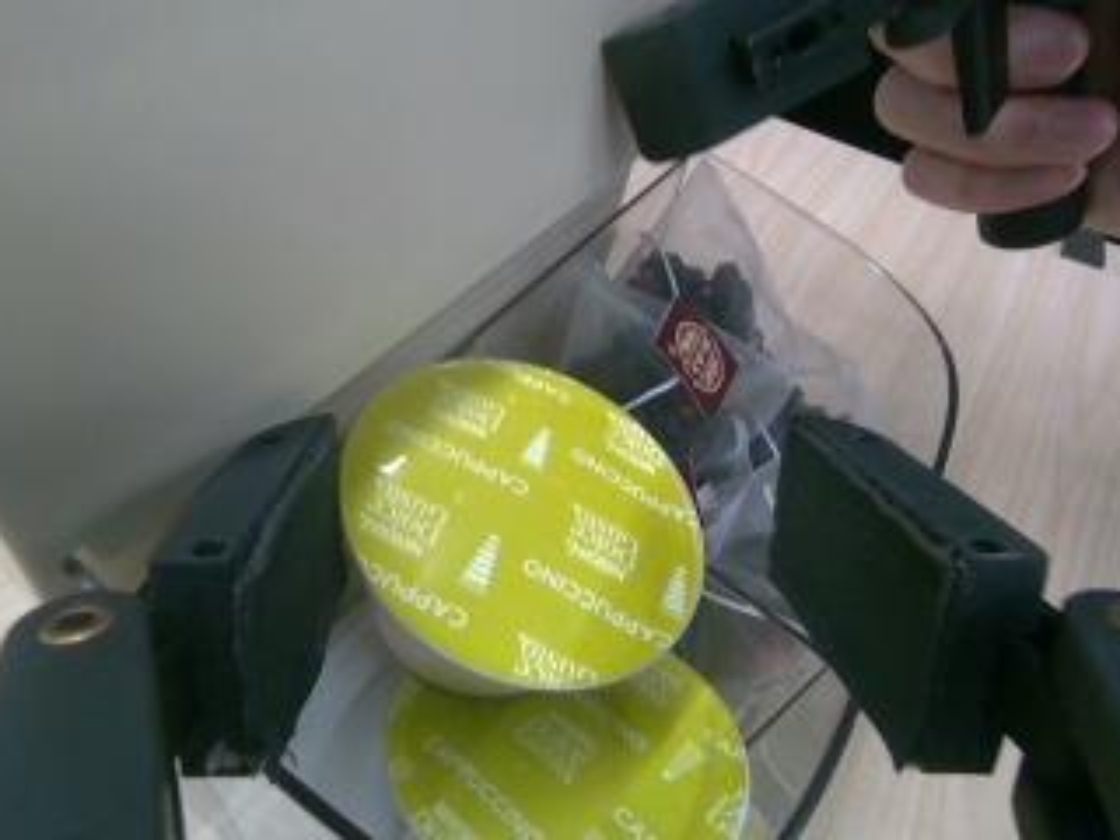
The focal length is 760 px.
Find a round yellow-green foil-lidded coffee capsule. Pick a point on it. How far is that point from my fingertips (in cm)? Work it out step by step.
Where the fingertips would meet: pixel (551, 470), depth ≈ 11.4 cm
Round yellow-green foil-lidded coffee capsule: pixel (526, 523), depth ≈ 8.7 cm
Forward = object depth - fingertip depth = 8.7 - 11.4 = -2.7 cm
Right of the fingertips ≈ -0.5 cm
Down from the fingertips ≈ 0.4 cm
Total distance = √(forward² + right² + down²) = √((-2.7)² + (-0.5)² + 0.4²) = 2.8 cm
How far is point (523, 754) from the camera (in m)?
0.106
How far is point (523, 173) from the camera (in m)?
0.125
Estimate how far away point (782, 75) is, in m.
0.128
